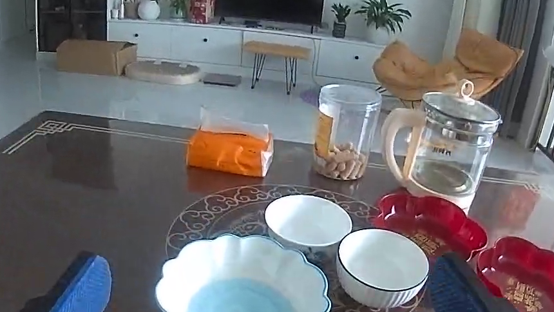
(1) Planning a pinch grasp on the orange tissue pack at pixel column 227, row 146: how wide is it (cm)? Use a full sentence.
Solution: The real-world width of the orange tissue pack at pixel column 227, row 146 is close to 9.2 cm.
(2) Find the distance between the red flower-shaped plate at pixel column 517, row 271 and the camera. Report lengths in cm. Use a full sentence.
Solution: From the lens, the red flower-shaped plate at pixel column 517, row 271 is about 49.0 cm away.
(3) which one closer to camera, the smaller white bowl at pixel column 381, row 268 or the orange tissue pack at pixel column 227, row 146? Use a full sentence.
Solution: Of the two, the smaller white bowl at pixel column 381, row 268 and the orange tissue pack at pixel column 227, row 146, the one nearest the camera is the smaller white bowl.
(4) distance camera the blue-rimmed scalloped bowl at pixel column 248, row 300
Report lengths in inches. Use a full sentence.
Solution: Along the camera's viewing axis, the blue-rimmed scalloped bowl at pixel column 248, row 300 is 16.7 in out.
